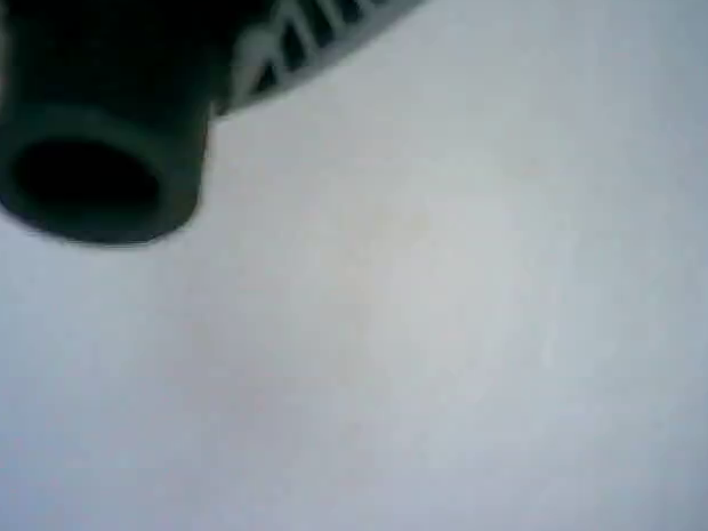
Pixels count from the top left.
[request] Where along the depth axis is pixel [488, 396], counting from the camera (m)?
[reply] 0.221m
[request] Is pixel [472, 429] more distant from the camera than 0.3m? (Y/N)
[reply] N
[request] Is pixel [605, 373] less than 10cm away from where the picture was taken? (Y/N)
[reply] N
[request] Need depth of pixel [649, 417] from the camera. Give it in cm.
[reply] 20.1cm
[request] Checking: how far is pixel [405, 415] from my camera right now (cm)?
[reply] 23.0cm
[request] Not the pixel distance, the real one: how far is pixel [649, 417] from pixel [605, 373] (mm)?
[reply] 21mm
